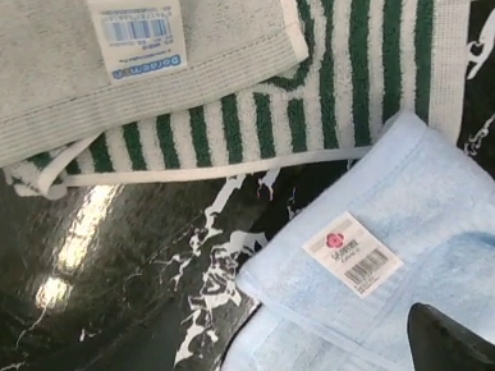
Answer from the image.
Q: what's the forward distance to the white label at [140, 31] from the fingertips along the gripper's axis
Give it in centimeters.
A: 11.8 cm
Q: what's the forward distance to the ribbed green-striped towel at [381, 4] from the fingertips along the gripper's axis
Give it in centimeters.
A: 15.6 cm
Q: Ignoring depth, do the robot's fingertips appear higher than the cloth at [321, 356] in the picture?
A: Yes
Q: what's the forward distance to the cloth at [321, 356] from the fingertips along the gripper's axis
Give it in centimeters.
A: 5.9 cm
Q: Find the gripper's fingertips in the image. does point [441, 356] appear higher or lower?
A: Lower
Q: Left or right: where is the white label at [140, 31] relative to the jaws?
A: Left
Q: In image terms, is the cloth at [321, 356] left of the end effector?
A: No
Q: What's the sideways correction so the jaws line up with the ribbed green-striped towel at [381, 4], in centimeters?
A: Right: 3.9 cm
